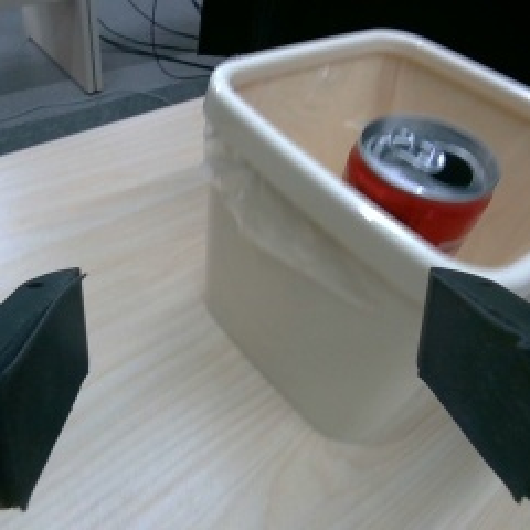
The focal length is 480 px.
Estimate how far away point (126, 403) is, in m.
0.267
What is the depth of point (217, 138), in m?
0.217
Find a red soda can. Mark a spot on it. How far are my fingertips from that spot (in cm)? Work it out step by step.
Where the fingertips would meet: pixel (262, 292), depth ≈ 11.2 cm
Red soda can: pixel (420, 184), depth ≈ 17.4 cm
Ahead = object depth − fingertip depth = 17.4 − 11.2 = 6.2 cm
Right of the fingertips ≈ 6.4 cm
Down from the fingertips ≈ -3.6 cm
Distance = √(ahead² + right² + down²) = √(6.2² + 6.4² + (-3.6)²) = 9.6 cm
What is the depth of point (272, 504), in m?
0.238
